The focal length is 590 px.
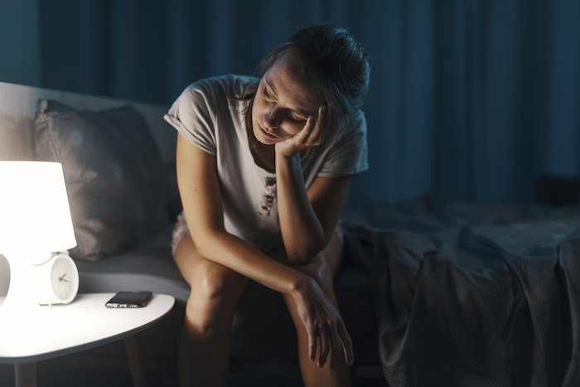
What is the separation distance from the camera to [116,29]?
3.39m

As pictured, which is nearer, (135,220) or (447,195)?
(135,220)

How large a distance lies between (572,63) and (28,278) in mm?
3207

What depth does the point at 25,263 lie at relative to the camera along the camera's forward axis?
3.77 ft

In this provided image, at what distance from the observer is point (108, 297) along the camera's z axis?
50.8 inches

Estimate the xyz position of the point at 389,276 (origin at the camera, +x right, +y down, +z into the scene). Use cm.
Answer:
(24, 20, 139)

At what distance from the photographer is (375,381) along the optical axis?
63.7 inches

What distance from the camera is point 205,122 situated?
4.35 ft

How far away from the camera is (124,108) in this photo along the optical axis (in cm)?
211

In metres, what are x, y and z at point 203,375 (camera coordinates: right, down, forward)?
(-0.17, 0.37, 1.18)

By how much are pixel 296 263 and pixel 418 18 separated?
8.41ft

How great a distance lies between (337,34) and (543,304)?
2.42ft

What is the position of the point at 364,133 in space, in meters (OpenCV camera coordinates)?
(0.19, -0.15, 1.47)

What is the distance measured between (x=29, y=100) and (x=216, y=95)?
559 mm

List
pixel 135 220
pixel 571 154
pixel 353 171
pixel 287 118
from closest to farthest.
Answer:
pixel 287 118 → pixel 353 171 → pixel 135 220 → pixel 571 154

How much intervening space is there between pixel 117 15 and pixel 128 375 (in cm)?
238

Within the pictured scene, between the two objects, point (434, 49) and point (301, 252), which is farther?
point (434, 49)

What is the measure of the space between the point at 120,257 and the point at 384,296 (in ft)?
2.30

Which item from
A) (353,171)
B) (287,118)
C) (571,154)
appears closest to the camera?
(287,118)

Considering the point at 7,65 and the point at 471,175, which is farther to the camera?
the point at 471,175

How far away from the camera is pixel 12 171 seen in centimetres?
108

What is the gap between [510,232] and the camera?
6.55 feet

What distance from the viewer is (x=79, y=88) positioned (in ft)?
9.20
